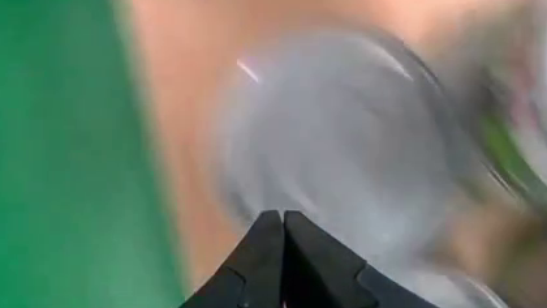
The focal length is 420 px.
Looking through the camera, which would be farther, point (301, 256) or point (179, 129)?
point (179, 129)

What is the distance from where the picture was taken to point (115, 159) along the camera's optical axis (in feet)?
0.64

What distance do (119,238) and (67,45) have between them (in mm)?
94

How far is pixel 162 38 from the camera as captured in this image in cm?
15.9

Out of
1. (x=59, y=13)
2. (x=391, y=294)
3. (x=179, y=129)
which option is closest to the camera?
(x=391, y=294)

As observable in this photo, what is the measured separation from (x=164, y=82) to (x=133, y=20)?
0.03 meters

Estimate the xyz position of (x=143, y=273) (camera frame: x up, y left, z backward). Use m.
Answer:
(-0.057, 0.062, -0.197)

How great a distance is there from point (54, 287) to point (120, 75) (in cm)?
10.4

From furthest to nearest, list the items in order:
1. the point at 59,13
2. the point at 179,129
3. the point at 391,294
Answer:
the point at 59,13 → the point at 179,129 → the point at 391,294

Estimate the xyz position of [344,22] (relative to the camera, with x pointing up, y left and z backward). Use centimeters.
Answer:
(5.4, -2.9, -17.7)

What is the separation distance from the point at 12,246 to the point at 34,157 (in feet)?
0.14

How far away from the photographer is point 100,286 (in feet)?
0.63

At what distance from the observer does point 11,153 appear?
184 mm

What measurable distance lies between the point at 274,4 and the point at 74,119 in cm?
10.5

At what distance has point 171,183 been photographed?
15.9cm

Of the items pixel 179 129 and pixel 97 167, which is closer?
pixel 179 129

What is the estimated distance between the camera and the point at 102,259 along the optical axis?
19.2cm

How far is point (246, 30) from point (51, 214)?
12.2 cm

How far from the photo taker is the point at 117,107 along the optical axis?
19.5 centimetres

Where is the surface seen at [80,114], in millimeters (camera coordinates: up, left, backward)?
(19, 91, -191)

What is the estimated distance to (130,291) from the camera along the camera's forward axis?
0.20 metres

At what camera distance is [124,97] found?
19.6cm

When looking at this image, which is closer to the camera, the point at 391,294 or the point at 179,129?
the point at 391,294
